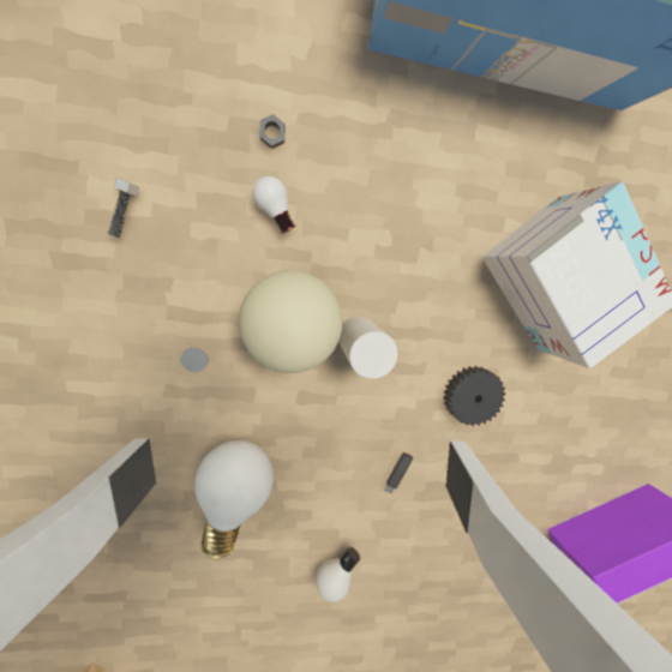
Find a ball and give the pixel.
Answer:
[291,322]

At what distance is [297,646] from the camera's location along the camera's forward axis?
1.063 ft

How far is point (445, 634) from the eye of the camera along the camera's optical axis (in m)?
0.35

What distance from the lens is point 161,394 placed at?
0.828ft

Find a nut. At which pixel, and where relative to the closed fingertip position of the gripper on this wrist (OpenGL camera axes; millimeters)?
(275, 123), offset (-27, 180, -106)

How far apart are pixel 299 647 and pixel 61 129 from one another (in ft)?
1.53

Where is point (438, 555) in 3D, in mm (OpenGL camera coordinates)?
(99, -211, -321)

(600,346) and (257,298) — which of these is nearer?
(257,298)

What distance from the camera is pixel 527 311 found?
256mm

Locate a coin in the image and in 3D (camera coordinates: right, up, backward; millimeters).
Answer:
(195, 359), at (-105, -17, -248)

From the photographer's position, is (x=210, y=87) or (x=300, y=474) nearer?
(x=210, y=87)

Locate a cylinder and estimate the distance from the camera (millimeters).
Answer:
(367,347), 203 millimeters

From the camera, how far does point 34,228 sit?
0.22 metres

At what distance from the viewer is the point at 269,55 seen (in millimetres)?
213

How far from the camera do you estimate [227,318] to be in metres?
0.25

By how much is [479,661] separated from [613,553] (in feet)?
0.65

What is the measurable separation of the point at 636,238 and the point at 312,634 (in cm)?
42.7

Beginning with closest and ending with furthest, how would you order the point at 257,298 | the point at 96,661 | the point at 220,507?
the point at 257,298
the point at 220,507
the point at 96,661

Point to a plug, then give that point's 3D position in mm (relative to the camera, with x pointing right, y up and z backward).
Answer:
(399, 472), at (54, -116, -286)

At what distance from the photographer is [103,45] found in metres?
0.20

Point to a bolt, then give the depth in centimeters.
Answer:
[121, 205], 21.3 centimeters

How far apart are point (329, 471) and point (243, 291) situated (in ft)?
0.55

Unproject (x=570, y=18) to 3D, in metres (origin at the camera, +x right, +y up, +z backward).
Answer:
(0.121, 0.164, -0.173)
